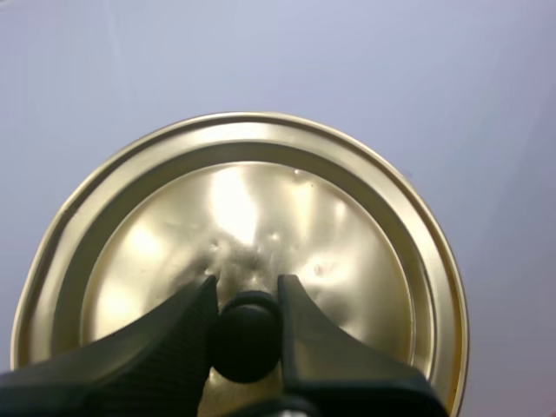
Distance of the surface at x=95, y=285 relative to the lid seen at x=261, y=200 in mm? Roughly 83 mm.
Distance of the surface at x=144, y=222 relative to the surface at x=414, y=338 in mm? Roughly 129 mm.
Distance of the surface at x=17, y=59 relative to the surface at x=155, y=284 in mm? Roughly 288 mm.
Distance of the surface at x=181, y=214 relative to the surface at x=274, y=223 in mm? Roughly 42 mm.
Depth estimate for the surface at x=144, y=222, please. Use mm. Roughly 152 mm.
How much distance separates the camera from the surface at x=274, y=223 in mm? Roughly 150 mm.
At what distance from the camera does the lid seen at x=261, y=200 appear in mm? Roughly 152 mm.
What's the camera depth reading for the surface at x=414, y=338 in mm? Roughly 146 mm.
